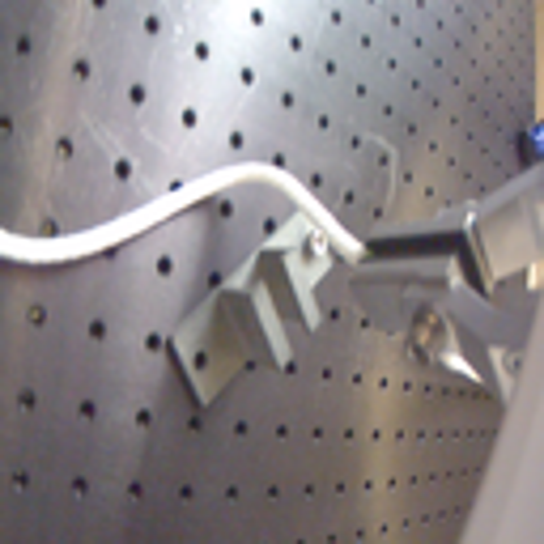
- depth of the fixture at 252,320
(Unit: cm) Leave out the unit.
= 18.3
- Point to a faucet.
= can't see any faucet
